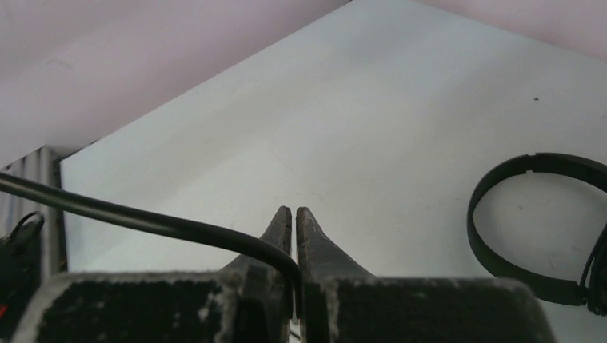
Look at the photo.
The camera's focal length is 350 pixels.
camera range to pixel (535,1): 47.5 centimetres.
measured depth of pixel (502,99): 43.8 centimetres.
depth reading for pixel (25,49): 54.2 centimetres.
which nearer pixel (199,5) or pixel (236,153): Pixel (236,153).
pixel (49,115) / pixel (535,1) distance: 80.6 centimetres.
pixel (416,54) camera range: 54.2 centimetres.
